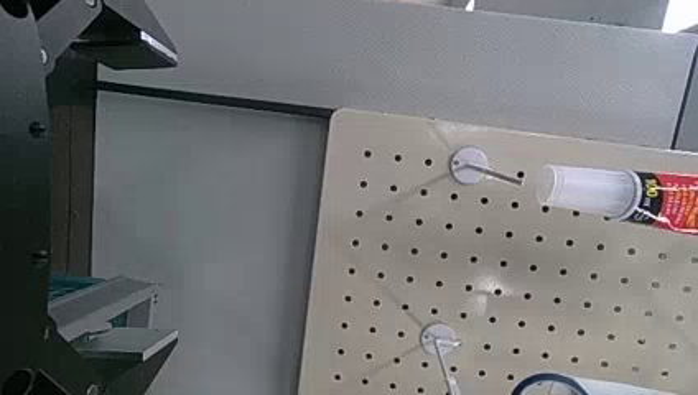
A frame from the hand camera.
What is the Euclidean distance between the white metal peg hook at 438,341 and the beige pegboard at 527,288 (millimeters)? 101
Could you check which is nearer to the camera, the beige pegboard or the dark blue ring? dark blue ring
